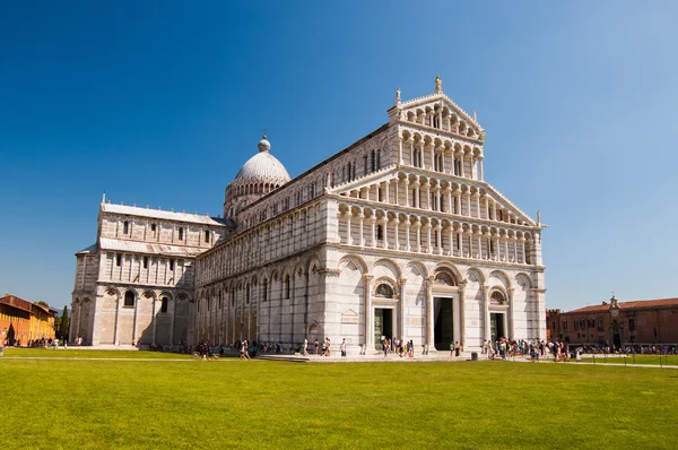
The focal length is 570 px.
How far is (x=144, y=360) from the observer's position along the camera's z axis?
1326 inches

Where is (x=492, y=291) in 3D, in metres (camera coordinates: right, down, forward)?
(12.47, 5.38, 46.81)

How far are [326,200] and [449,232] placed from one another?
11.4 metres

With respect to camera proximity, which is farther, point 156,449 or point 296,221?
point 296,221

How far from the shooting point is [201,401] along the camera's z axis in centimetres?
1458

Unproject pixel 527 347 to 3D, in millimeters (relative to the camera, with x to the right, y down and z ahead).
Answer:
(15275, 9954, 46656)

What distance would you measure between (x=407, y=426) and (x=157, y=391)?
834 cm

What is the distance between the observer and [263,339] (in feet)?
153

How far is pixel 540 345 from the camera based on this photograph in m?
45.9

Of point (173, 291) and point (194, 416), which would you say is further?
point (173, 291)

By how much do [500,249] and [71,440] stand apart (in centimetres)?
4233

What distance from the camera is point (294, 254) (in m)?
43.3

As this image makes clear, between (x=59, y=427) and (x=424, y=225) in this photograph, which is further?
(x=424, y=225)

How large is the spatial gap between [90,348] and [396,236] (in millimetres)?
35538

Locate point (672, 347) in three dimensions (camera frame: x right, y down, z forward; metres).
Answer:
(37.77, 13.87, 65.00)

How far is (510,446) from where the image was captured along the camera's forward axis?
33.3 ft

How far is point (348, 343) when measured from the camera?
39.3m

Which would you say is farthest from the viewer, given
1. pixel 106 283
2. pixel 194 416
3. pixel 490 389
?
pixel 106 283

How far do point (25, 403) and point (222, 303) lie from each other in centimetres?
4569

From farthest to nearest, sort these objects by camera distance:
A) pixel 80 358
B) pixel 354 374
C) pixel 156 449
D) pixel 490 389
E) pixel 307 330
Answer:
pixel 307 330
pixel 80 358
pixel 354 374
pixel 490 389
pixel 156 449

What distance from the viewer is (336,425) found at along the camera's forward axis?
11617 millimetres

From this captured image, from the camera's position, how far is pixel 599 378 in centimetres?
2295

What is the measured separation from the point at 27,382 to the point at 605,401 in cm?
1744
